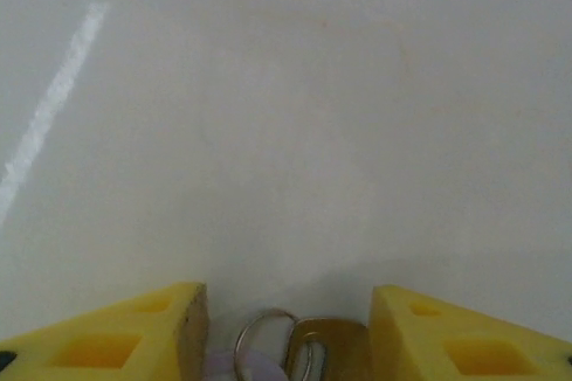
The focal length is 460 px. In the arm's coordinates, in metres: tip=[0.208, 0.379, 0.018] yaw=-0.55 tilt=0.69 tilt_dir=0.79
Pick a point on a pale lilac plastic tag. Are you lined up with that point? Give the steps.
Pale lilac plastic tag: at (267, 375)
Spot straight below the gripper: (283, 302)
Error right in the picture: about -0.003 m
Error up in the picture: about -0.015 m
Picture right, in the arm's axes = (cos(yaw), sin(yaw)) = (cos(-0.55), sin(-0.55)) = (0.853, -0.523)
Picture up, in the arm's axes = (-sin(yaw), cos(yaw)) = (0.523, 0.853)
Move = error right * picture right + error up * picture up = -0.003 * (0.853, -0.523) + (-0.015) * (0.523, 0.853) = (-0.010, -0.011) m
New position = tip + move = (0.208, 0.379) + (-0.010, -0.011) = (0.198, 0.368) m
Distance to move = sqrt((-0.010)^2 + (-0.011)^2) = 0.015 m
Lined up (within 0.02 m)? 0.015 < 0.02, so yes
